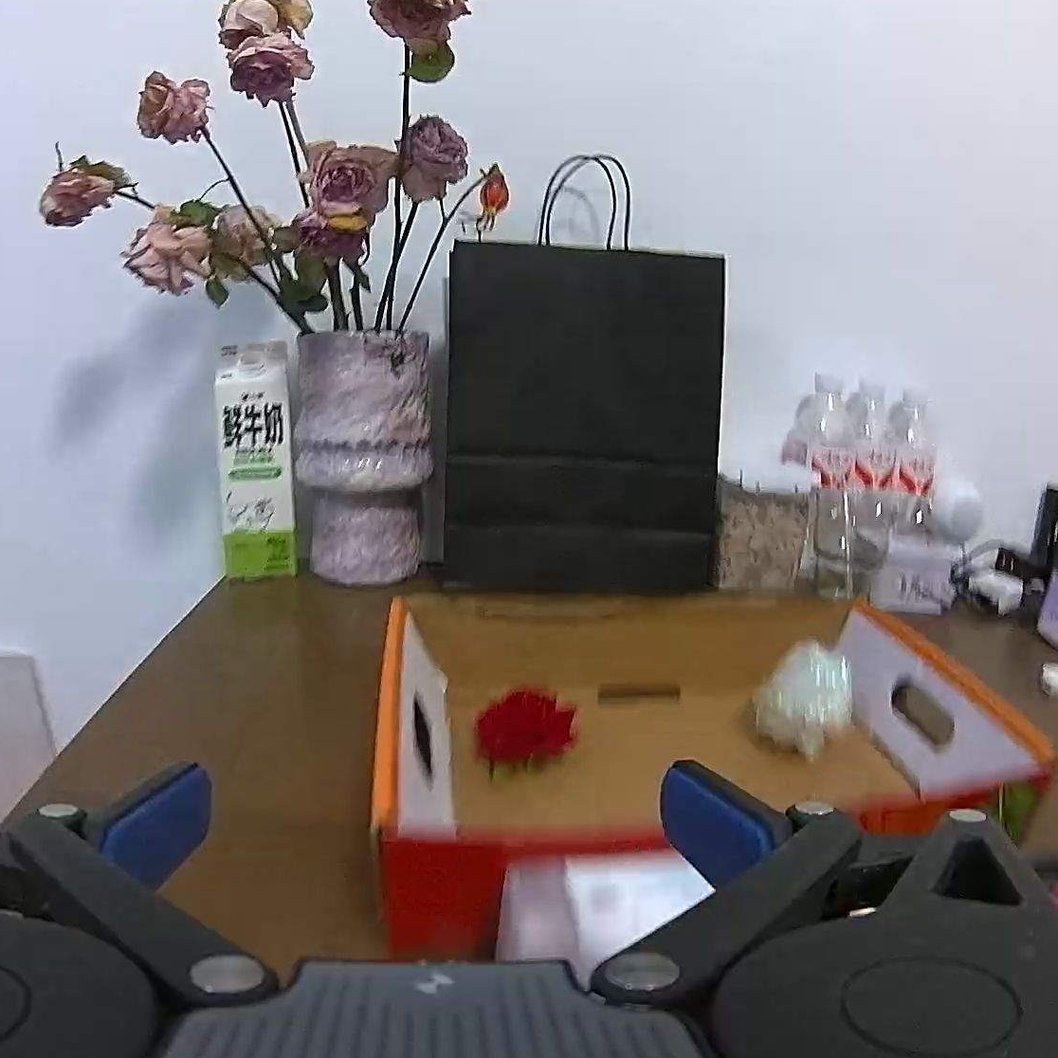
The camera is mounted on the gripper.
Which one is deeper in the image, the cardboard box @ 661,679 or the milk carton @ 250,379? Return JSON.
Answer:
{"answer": "milk carton"}
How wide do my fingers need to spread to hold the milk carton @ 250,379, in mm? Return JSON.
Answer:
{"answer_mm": 72}
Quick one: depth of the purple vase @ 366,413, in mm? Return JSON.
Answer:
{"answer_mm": 622}
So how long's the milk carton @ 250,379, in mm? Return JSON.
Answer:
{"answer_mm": 234}
